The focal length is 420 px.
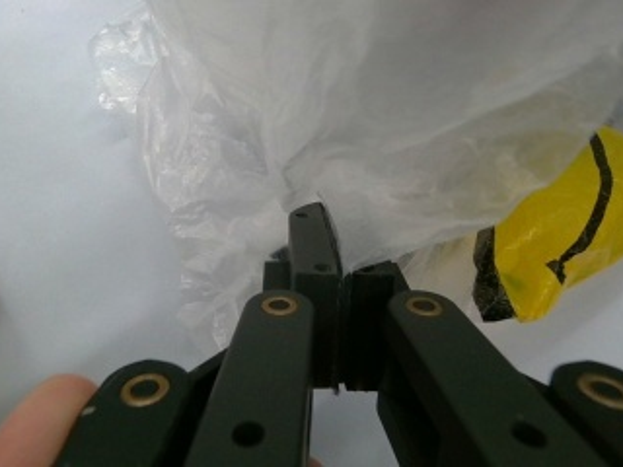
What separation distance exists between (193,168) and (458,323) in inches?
3.28

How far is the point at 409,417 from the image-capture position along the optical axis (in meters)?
0.07

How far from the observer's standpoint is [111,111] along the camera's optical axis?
0.467 ft

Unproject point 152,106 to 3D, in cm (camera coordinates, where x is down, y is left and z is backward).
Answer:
(-4.2, 5.3, -13.7)

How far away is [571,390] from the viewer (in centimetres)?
5.5

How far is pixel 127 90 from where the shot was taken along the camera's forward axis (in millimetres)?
144

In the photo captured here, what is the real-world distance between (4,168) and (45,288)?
4.7 cm

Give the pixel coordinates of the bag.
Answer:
[279, 166]

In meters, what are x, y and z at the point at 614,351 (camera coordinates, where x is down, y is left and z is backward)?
(0.034, -0.087, -0.127)

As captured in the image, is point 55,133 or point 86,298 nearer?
point 86,298

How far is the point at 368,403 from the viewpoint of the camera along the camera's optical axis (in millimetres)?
106

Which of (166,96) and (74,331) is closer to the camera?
(74,331)

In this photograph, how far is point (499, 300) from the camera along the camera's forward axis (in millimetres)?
107

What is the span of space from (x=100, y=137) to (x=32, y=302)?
0.06 metres

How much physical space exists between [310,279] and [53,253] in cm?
8.1

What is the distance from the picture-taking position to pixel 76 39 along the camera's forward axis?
163 mm

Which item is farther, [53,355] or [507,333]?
[507,333]

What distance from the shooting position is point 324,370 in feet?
0.25
